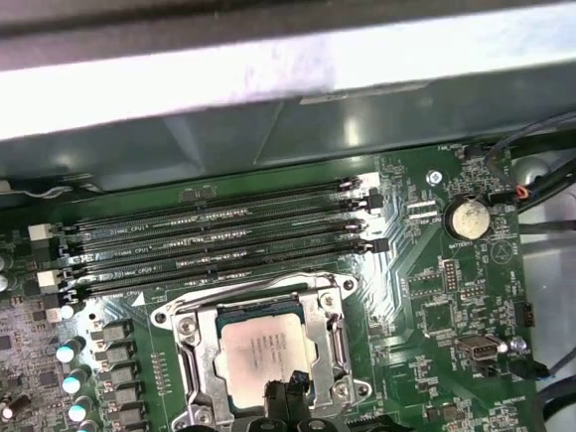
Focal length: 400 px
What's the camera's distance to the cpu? 191 mm
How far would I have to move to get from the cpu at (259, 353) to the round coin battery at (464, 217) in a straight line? 123 mm
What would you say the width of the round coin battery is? 24 mm
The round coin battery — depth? 198 mm
